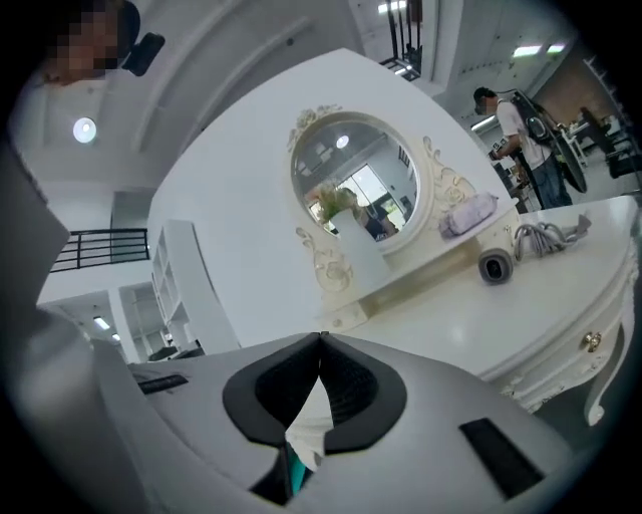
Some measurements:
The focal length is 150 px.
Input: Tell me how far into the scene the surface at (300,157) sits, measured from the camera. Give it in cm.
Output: 60.1
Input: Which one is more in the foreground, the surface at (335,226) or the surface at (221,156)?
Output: surface at (335,226)
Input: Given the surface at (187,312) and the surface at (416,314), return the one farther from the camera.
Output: surface at (187,312)
